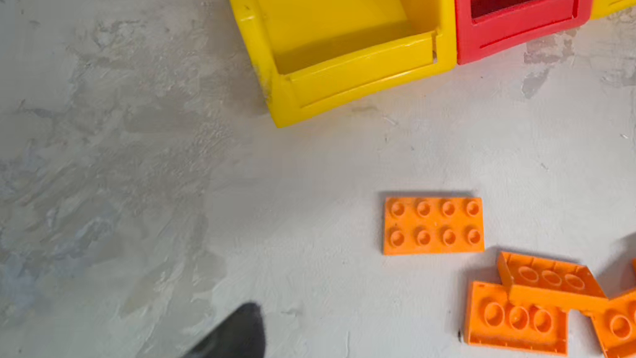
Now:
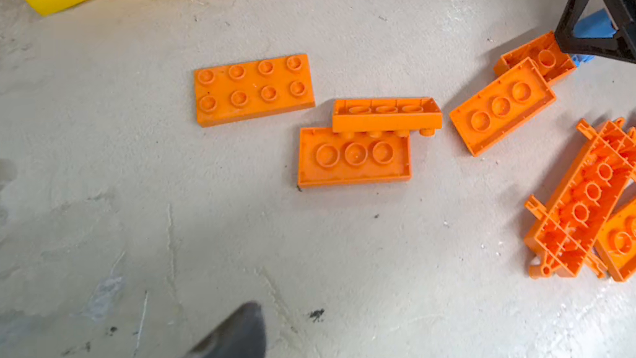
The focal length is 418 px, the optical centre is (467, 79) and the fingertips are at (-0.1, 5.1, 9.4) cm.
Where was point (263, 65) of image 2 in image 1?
[446, 205]
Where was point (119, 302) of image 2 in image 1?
out of view
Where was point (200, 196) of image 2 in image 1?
[374, 328]
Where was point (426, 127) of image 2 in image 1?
[585, 309]
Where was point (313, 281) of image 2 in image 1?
out of view
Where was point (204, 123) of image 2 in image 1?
[386, 253]
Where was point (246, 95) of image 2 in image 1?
[429, 234]
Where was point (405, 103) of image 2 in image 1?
[563, 268]
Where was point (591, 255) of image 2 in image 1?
out of view
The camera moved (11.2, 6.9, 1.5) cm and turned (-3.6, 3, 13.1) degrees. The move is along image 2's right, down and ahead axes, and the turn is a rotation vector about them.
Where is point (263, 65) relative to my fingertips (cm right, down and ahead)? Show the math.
Same point in image 1: (446, 205)
Lens distortion: small
With the camera's turn undone = (446, 205) rotated by (3.6, -3, -13.1) degrees = (450, 181)
Shift in x = 450 - 263 = 187 px
Pixels from centre = 450 - 467 = -17 px
Depth = (focal length · move right - pixels from centre · move ahead) / shift = (418 · 11.2 - (-17) · 1.5) / 187 = (4681.6 - (-25.5)) / 187 = 4707.1 / 187 = 25.2 cm
Right of the camera = (x - centre x) · depth / focal length = (263 - 467) · 25.2 / 418 = -12.3 cm
Down from the camera = (y - centre y) · depth / focal length = (65 - 79) · 25.2 / 418 = -0.8 cm
Offset = (right, down, depth) - fingertips = (-12.3, -0.8, 25.2) - (-0.1, 5.1, 9.4) = (-12.2, -5.9, 15.8) cm
Is that point where the fingertips would close? no
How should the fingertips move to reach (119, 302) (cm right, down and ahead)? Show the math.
Same point in image 1: out of view, so can't triangulate
Estimated depth ≈ 20.6 cm
Right of the camera ≈ -17.1 cm
Down from the camera ≈ 10.3 cm
Offset = (right, down, depth) - fingertips = (-17.1, 10.3, 20.6) - (-0.1, 5.1, 9.4) = (-17.0, 5.2, 11.2) cm
Is that point where the fingertips would close? no
